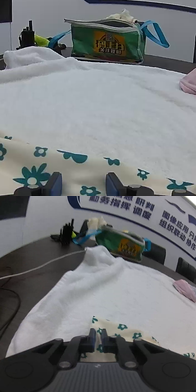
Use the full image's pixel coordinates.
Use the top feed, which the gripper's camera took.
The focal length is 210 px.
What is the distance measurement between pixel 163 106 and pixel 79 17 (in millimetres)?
2720

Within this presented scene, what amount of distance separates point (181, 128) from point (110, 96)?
158mm

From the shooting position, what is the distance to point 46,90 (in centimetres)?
42.8

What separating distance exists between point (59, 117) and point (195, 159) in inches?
7.90

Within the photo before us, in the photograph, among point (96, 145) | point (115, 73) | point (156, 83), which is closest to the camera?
point (96, 145)

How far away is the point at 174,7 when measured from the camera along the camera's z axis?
2331 millimetres

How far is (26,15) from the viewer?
2.756m

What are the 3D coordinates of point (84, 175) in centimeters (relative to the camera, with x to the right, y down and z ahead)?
(-1.0, 5.6, 14.5)

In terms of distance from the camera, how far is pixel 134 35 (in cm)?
73.2

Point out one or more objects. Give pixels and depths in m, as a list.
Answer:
- white towel [113, 111]: 0.337 m

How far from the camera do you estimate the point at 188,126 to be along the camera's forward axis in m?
0.303

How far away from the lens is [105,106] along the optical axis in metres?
0.360

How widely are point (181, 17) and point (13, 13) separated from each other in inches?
85.32

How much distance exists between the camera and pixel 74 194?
13.3cm

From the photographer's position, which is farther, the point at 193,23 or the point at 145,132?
the point at 193,23

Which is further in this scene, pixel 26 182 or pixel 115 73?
pixel 115 73

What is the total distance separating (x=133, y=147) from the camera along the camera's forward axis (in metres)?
0.244

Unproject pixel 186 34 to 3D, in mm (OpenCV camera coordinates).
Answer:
(1105, -826, 2388)
